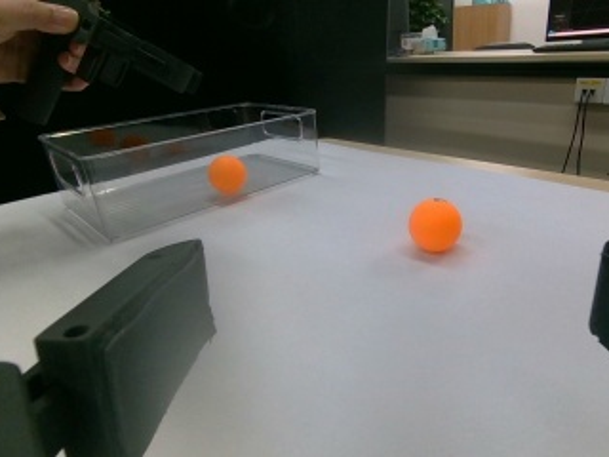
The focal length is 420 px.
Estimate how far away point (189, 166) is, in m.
0.389
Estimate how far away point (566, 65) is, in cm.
138.0
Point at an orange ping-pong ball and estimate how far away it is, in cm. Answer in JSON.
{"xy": [436, 219], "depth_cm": 29.5}
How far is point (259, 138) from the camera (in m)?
0.438
